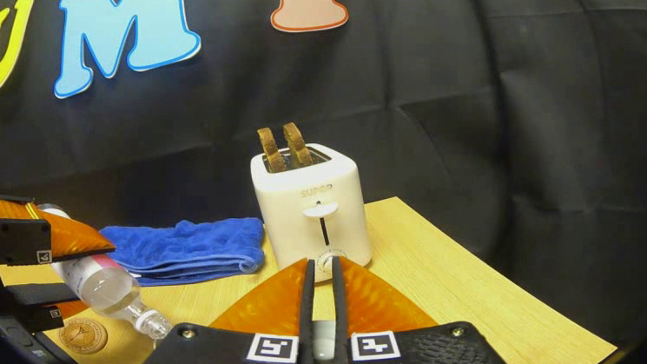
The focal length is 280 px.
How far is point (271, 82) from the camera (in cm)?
50.4
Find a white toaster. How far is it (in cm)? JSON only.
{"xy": [308, 195], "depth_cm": 28.9}
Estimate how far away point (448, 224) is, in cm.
55.1
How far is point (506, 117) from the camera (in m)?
0.436
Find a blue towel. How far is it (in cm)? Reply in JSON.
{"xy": [185, 254], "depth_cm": 37.1}
